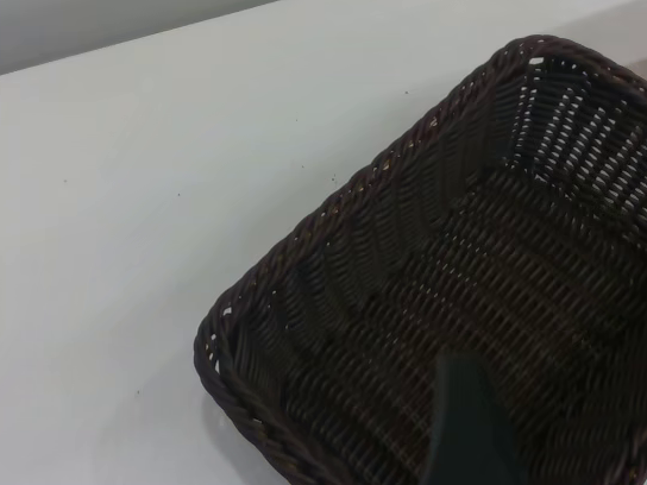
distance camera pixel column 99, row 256 19.5 in
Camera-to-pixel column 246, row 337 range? 14.8 in
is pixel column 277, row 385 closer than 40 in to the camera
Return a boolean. true
